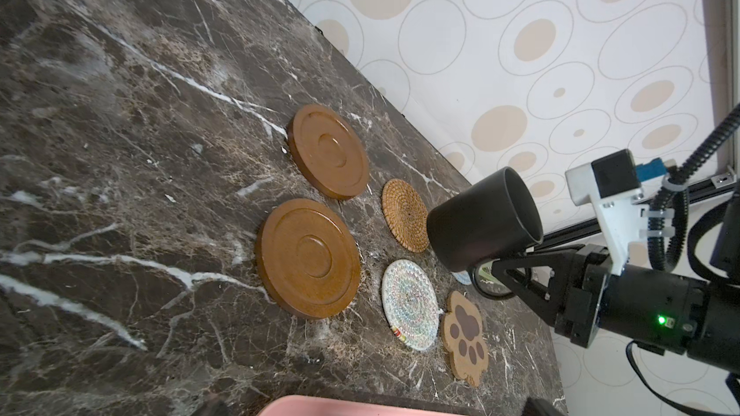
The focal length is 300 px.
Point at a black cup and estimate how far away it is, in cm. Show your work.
Pixel: (484, 225)
Edge pixels: (434, 250), (533, 199)
Size in the image = sqrt((533 - 434)^2 + (250 - 199)^2) = 111 px
True size ≈ 12.5 cm
Depth = focal length * true size / size in the image = 300 * 12.5 / 111 = 33.8 cm
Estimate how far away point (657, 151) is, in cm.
61.2
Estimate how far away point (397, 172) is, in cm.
45.0
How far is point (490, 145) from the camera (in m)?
0.62
